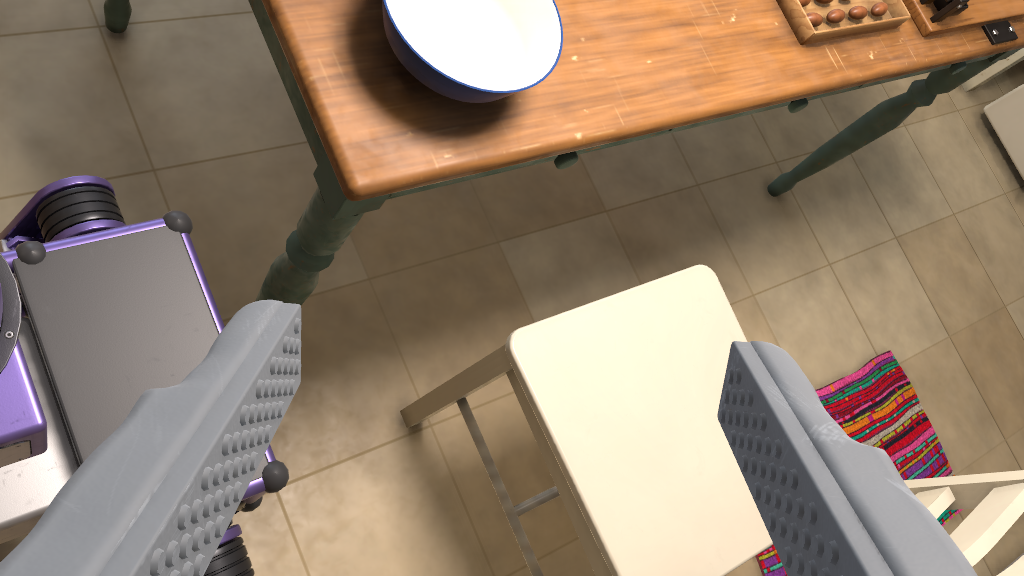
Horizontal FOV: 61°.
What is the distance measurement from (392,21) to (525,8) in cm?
18.7

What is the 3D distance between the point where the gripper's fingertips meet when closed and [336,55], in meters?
0.775

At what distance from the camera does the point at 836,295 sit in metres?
2.247

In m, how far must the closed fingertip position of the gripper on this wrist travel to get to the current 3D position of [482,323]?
1.588

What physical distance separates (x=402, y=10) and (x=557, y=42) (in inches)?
6.55

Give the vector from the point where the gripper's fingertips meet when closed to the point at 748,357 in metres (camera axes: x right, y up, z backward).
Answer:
(0.042, 0.001, 0.009)

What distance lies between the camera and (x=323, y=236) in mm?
1029

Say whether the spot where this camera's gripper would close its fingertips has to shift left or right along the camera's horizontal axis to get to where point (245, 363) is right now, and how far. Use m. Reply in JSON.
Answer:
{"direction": "left", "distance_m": 0.043}

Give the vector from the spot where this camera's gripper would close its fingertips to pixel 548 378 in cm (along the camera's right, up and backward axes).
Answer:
(5.1, -11.4, -107.1)

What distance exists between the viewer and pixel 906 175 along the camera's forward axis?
8.427 feet

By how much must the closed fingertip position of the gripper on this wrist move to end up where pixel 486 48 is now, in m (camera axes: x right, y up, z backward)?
(-0.029, 0.279, -0.799)

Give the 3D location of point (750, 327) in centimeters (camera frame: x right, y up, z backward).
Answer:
(56.7, -9.4, -207.4)

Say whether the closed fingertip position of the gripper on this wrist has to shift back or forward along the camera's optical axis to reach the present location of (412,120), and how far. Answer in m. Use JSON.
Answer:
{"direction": "forward", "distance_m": 0.725}

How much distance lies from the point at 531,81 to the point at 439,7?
148 mm

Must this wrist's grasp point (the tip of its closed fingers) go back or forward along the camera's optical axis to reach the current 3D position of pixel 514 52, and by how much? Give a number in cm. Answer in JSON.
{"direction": "forward", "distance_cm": 78.7}

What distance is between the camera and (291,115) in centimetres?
173.2

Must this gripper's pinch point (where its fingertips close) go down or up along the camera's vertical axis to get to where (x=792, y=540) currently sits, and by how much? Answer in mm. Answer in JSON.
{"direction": "down", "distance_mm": 22}

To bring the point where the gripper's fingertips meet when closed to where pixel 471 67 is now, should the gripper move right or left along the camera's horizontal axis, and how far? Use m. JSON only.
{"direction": "left", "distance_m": 0.044}

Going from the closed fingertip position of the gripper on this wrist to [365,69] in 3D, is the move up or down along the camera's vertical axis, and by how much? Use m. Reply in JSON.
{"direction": "up", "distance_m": 0.237}

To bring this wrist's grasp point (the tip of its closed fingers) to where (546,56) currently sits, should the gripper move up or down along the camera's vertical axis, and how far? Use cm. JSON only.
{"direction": "up", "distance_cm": 25.8}
